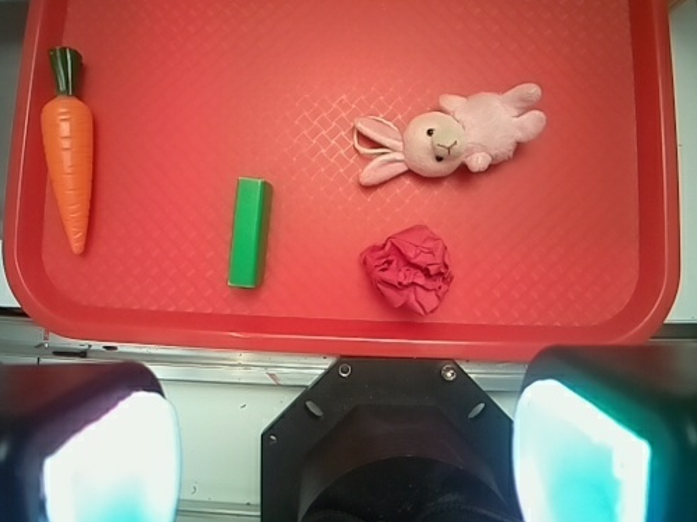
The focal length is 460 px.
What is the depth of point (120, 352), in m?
0.29
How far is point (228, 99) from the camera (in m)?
0.30
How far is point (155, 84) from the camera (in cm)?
30.0
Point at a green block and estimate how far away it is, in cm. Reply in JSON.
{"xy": [250, 233], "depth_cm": 26.7}
